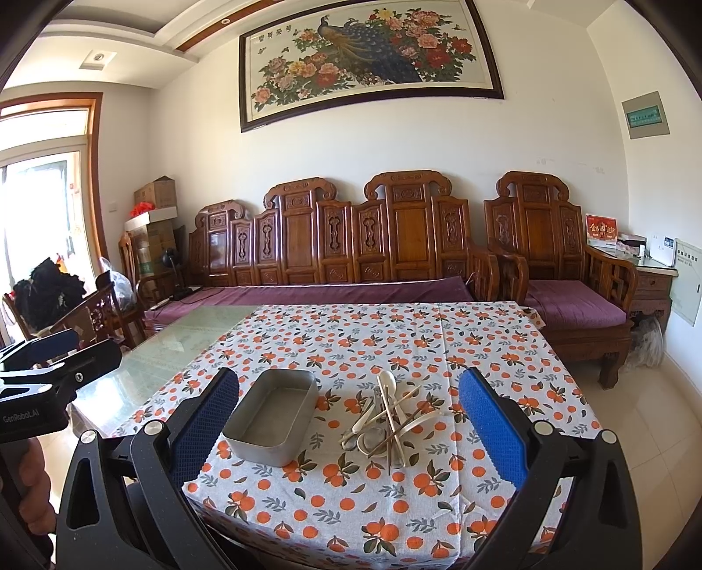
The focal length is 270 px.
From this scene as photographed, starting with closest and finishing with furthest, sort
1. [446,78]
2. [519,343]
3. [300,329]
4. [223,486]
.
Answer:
[223,486] < [519,343] < [300,329] < [446,78]

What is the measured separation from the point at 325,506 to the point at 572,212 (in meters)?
1.87

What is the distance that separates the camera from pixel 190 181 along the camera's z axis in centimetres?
186.8

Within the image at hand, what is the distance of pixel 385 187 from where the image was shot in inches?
59.60

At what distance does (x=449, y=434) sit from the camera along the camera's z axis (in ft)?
1.29

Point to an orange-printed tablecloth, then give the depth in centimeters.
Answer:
[395, 347], 68.7 centimeters

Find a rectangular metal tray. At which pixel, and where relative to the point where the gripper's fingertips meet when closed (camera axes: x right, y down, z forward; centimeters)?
(272,415), offset (-15.3, 19.9, 35.4)

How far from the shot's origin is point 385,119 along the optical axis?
1.41m

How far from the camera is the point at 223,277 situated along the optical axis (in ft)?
6.27

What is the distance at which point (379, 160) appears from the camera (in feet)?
4.96

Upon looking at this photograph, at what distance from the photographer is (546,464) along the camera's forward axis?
0.05 meters

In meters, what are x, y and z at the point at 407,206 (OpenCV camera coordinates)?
(0.342, -0.526, 1.505)

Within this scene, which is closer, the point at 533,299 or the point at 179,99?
the point at 533,299

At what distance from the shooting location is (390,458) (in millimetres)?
359

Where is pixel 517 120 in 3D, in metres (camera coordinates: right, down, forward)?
(1.051, -1.097, 1.175)

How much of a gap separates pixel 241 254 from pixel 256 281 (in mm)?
236

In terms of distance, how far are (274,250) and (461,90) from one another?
1627mm

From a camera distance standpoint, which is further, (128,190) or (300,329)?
(128,190)

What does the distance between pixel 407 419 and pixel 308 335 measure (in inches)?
17.49
